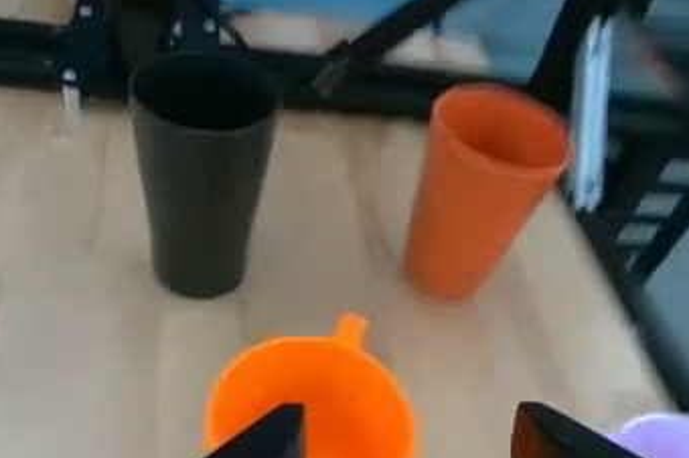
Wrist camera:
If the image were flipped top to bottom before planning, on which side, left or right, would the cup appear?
left
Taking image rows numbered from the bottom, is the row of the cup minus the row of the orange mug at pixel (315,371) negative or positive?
positive
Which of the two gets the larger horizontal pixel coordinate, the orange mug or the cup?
the orange mug
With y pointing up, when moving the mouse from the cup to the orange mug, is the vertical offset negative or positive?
negative
